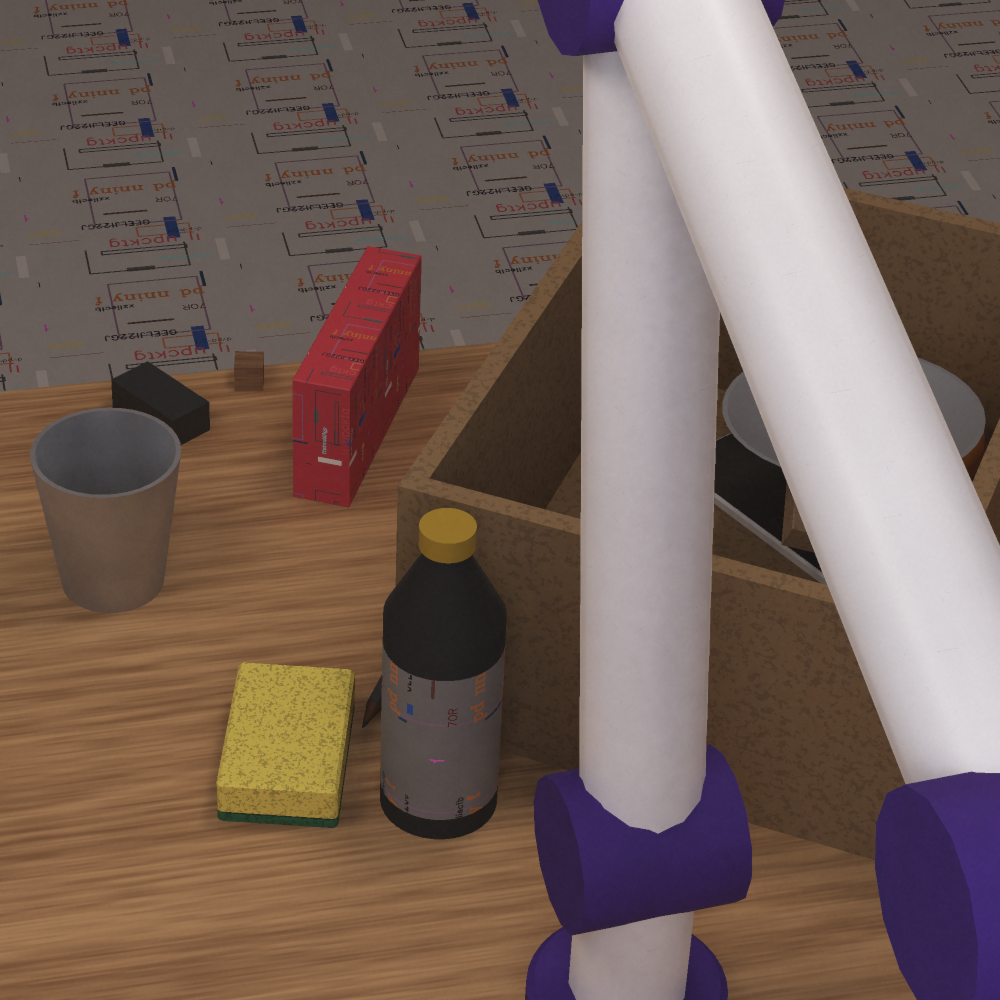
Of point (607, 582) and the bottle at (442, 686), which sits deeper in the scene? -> The bottle at (442, 686).
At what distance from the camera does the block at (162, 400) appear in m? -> About 1.86 m.
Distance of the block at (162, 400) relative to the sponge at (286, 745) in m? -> About 0.35 m.
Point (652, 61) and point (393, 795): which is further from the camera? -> Point (393, 795).
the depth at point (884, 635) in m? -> About 0.97 m.
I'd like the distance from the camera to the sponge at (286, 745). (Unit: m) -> About 1.60 m.
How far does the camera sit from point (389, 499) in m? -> About 1.82 m.
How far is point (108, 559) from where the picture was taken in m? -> About 1.69 m.
